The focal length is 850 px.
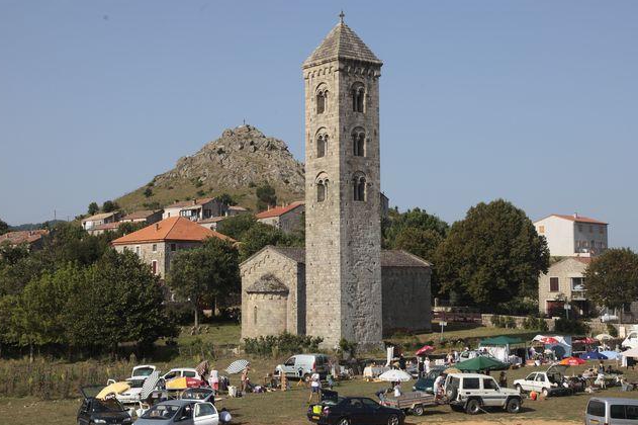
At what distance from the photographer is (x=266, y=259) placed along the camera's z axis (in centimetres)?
6355

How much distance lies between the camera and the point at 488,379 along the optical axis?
31.3 m

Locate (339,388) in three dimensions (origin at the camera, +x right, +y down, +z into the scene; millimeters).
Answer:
(930, 8066, 39073)

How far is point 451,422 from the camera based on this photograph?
28.9 m

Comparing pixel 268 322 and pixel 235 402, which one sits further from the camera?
pixel 268 322

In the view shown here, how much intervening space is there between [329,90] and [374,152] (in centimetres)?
521

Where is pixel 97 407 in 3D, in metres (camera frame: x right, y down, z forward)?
(-7.25, 6.37, 27.77)

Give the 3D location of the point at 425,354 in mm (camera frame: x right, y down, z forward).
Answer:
(5982, 8002, 47875)

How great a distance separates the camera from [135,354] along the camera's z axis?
2229 inches

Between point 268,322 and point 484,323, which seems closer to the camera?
point 268,322

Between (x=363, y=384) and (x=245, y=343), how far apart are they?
55.2 feet

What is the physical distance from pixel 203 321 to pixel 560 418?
173 ft

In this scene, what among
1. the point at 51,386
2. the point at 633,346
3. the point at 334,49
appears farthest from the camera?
the point at 334,49

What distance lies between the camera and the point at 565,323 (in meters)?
68.8

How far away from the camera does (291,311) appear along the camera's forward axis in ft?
200

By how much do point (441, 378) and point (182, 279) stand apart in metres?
45.2

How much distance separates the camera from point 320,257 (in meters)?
56.4

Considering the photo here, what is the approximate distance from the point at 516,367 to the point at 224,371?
1565 cm

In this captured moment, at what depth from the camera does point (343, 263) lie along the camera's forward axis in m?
55.7

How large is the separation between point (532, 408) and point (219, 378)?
13688mm

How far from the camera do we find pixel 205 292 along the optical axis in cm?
7621

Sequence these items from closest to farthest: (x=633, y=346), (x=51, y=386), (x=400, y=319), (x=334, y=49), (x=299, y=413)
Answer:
(x=299, y=413) → (x=51, y=386) → (x=633, y=346) → (x=334, y=49) → (x=400, y=319)

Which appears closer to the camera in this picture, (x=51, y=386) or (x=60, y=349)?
(x=51, y=386)
